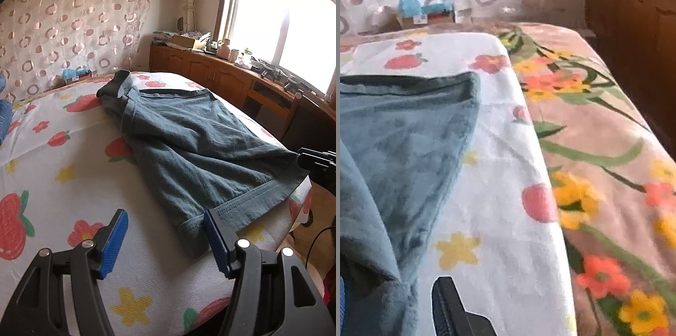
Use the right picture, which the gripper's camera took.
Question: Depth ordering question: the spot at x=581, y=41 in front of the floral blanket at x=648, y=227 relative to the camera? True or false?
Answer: false

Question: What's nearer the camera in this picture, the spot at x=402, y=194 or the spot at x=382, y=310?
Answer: the spot at x=382, y=310

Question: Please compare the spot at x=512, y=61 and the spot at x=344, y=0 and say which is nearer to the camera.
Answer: the spot at x=512, y=61

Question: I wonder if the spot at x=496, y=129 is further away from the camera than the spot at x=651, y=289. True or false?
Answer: false

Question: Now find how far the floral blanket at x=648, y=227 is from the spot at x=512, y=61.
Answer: 74.5 cm

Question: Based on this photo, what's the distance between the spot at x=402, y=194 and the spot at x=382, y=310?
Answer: 8.2 cm

